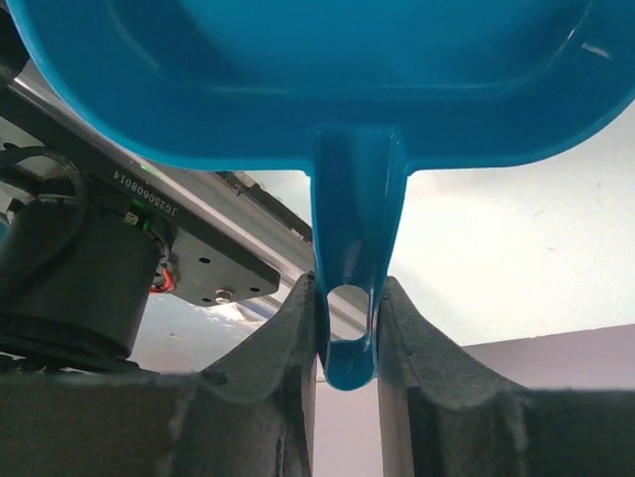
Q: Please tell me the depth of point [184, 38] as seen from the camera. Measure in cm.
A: Maybe 10.4 centimetres.
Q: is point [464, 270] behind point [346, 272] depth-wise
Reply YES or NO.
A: YES
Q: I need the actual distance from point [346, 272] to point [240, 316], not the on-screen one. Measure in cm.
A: Somewhere around 22.7 centimetres.
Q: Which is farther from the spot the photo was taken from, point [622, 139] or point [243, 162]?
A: The farther one is point [622, 139].
